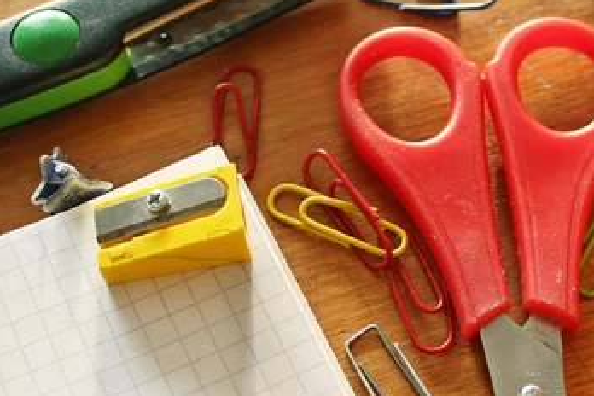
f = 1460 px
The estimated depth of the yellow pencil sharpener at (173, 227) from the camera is 0.25 meters.
